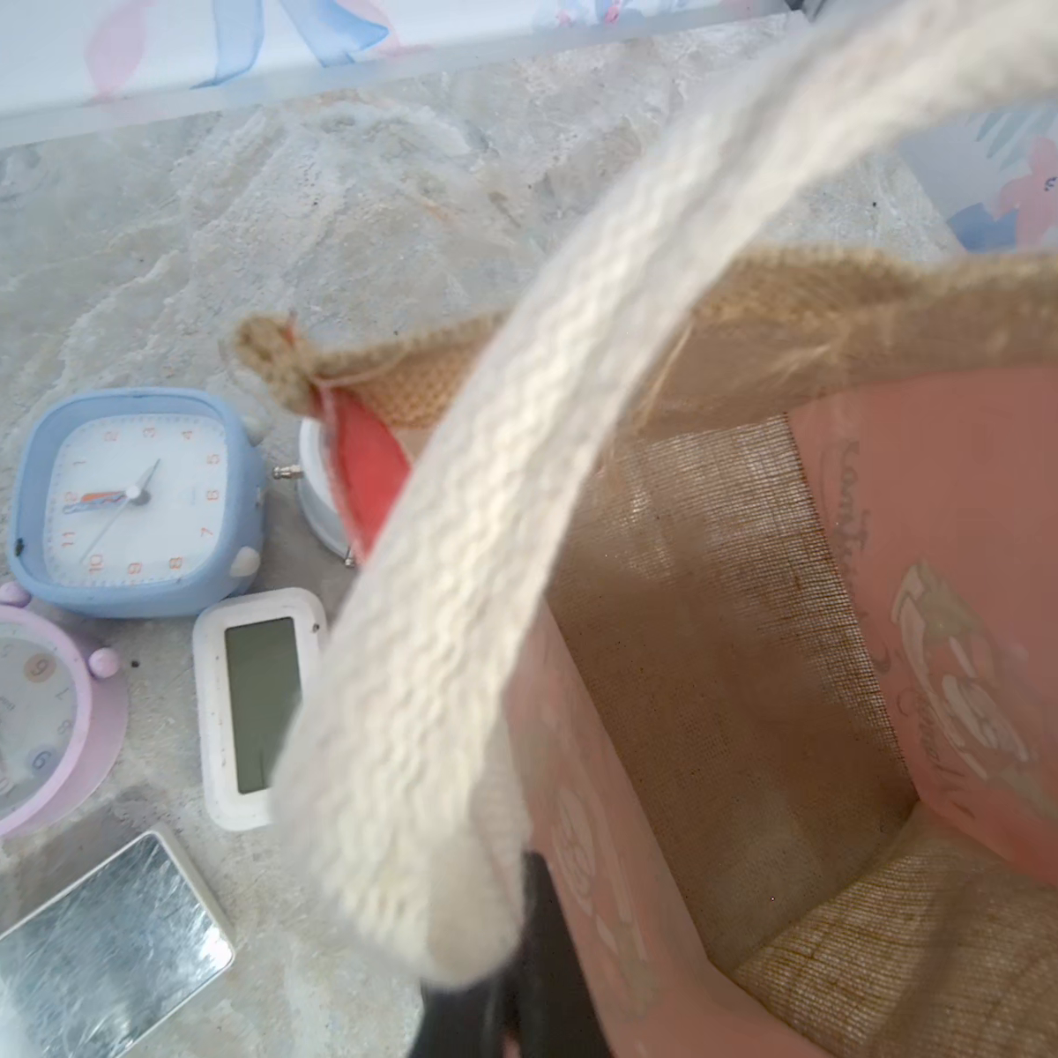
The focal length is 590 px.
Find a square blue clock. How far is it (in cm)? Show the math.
Pixel: (137, 509)
Edges: (131, 617), (144, 388)
Size in the image = √((144 − 131)² + (617 − 388)²) = 229 px
Real size ≈ 9.4 cm
Distance = focal length × real size ÷ size in the image = 590 × 9.4 ÷ 229 = 24.2 cm
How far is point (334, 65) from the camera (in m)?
0.397
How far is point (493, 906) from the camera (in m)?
0.070
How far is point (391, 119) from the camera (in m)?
0.388
